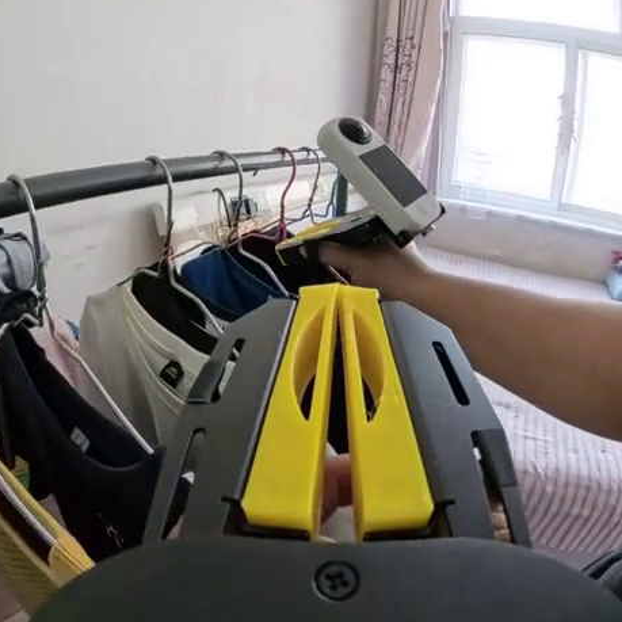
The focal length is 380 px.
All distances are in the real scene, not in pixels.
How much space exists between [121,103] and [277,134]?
1.036 m

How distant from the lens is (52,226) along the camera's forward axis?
1079 millimetres

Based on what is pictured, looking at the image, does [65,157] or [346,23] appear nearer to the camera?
[65,157]

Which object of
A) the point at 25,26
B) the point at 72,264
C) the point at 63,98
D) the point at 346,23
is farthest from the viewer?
the point at 346,23

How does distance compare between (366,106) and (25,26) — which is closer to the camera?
(25,26)

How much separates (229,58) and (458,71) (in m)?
2.239

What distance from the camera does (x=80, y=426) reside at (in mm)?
345

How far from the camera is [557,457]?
3.759 ft

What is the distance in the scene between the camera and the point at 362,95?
2800 millimetres

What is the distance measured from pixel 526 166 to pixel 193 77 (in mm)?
2817

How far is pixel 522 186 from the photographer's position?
294.3cm

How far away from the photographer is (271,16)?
1.675m

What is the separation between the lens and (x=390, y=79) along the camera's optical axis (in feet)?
9.078

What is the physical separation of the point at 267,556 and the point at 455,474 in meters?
0.038

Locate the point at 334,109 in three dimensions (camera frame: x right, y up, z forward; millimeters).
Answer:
(155, 1403, 2428)

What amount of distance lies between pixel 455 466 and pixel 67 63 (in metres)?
1.456

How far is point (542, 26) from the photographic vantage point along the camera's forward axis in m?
2.300

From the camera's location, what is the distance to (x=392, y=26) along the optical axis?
2.612 meters

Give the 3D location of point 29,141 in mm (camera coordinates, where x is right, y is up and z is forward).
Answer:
(-893, 513, 933)

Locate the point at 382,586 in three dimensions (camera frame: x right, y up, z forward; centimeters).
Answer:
(1.0, -4.1, 4.8)

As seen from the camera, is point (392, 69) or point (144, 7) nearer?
point (144, 7)

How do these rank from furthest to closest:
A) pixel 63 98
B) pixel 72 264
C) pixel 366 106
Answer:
pixel 366 106 > pixel 72 264 > pixel 63 98

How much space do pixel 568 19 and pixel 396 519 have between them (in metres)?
3.896
